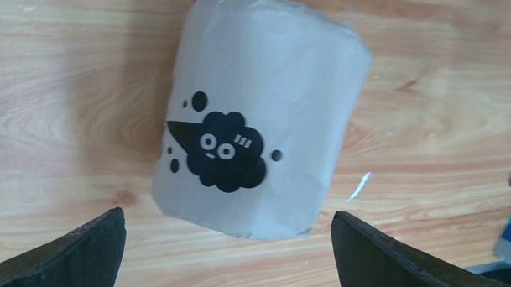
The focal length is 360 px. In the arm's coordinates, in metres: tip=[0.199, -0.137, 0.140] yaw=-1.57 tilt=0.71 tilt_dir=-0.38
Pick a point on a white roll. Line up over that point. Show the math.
White roll: at (273, 63)
Where the gripper would land: (205, 193)
Gap right in the image ≈ 0.031 m
Gap up in the image ≈ 0.064 m
Image right, in the arm's axes = (cos(yaw), sin(yaw)) = (cos(-1.57), sin(-1.57)) = (0.001, -1.000)
Image up, in the arm's axes = (-sin(yaw), cos(yaw)) = (1.000, 0.001)
Move = gap right * image right + gap up * image up = 0.031 * (0.001, -1.000) + 0.064 * (1.000, 0.001) = (0.064, -0.031) m
Target = tip + move = (0.199, -0.137) + (0.064, -0.031) = (0.263, -0.168) m
Distance to move = sqrt(0.064^2 + (-0.031)^2) = 0.071 m
Lined up before the move (within 0.02 m)? 0.071 >= 0.02, so no
